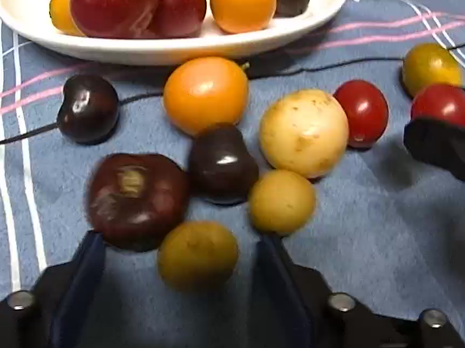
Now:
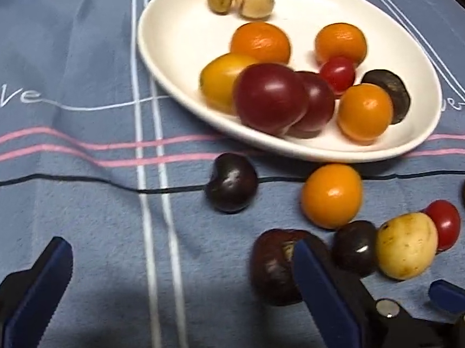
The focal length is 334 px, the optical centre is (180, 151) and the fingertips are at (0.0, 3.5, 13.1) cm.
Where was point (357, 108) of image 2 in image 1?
out of view
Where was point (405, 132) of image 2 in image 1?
[304, 18]
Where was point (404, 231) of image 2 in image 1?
[289, 117]
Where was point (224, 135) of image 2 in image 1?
[83, 62]
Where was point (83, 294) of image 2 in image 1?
out of view
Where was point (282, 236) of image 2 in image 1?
[121, 161]
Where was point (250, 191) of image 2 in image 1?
[108, 113]
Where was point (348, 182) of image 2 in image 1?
[219, 75]
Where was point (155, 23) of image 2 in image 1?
out of view
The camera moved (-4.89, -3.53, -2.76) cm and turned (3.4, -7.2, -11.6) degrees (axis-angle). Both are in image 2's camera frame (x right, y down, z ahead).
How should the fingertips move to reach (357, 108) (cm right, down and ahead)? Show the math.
Match in image 1: out of view, so can't triangulate
Depth: about 18.4 cm
Right of the camera: about 10.9 cm
Down from the camera: about -2.7 cm
Offset = (right, down, depth) - fingertips = (10.9, -2.7, 18.4) - (0.0, 3.5, 13.1) = (10.9, -6.2, 5.3) cm
Between the fingers? no
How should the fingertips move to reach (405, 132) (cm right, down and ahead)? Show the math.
Match in image 1: (304, 18)
Lens distortion: too large to triangulate
Depth: about 19.9 cm
Right of the camera: about 16.1 cm
Down from the camera: about -1.4 cm
Offset = (right, down, depth) - fingertips = (16.1, -1.4, 19.9) - (0.0, 3.5, 13.1) = (16.1, -4.9, 6.8) cm
Between the fingers? no
